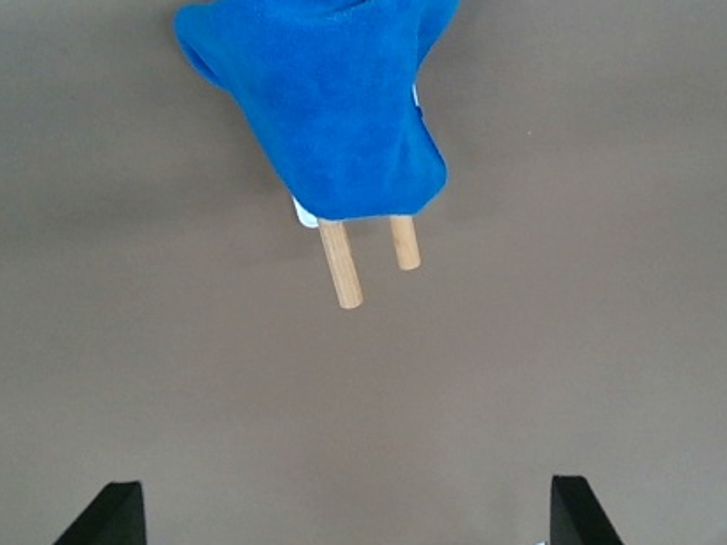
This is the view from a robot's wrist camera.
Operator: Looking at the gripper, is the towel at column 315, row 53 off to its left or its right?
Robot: Left
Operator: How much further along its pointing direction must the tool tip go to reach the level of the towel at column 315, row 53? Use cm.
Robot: Approx. 18.1cm
